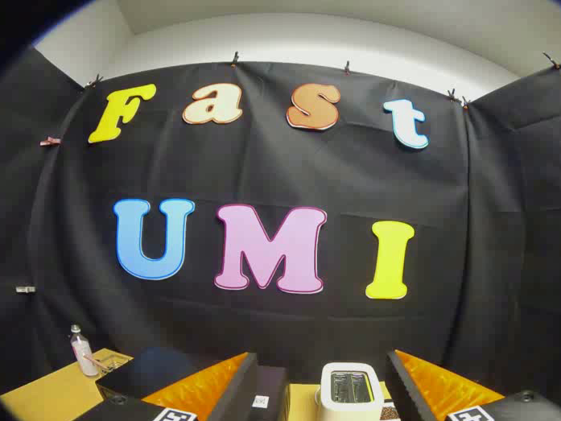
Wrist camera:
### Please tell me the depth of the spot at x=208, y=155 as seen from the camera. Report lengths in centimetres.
92.9 centimetres

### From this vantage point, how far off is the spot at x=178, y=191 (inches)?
35.4 inches

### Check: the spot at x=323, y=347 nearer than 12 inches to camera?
no

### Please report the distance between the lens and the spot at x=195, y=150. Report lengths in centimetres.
93.7 centimetres

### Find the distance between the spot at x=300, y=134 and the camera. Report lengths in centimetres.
93.5 centimetres

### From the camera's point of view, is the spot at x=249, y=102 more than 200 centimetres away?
no

